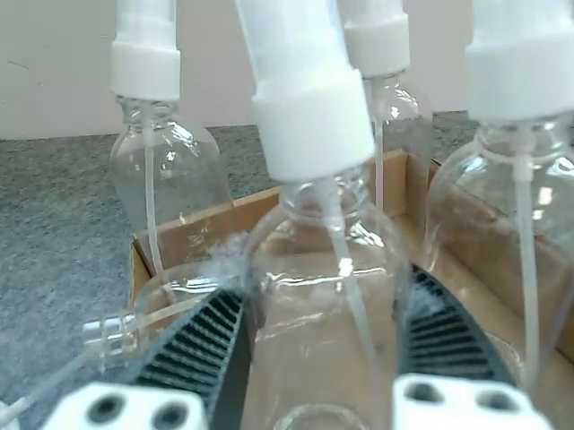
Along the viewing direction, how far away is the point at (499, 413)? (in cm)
Around 7.1cm.

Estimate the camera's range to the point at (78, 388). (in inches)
7.1in or so.

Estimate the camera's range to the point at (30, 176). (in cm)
The depth is 35.1cm.

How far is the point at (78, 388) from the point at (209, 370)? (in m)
Around 0.125m.

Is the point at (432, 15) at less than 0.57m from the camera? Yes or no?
yes

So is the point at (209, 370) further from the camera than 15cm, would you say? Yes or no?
no

